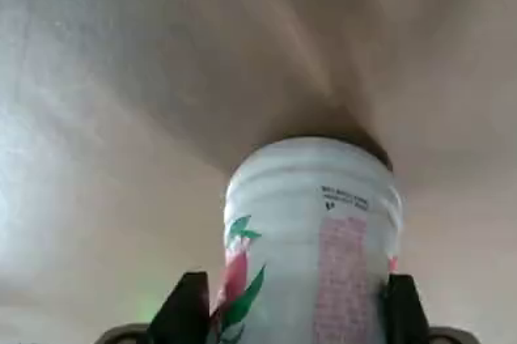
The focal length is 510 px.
**What's the straight-line gap from fingertip to the red-and-green label at (x=321, y=294)? Use inches.**
~0.9 inches.

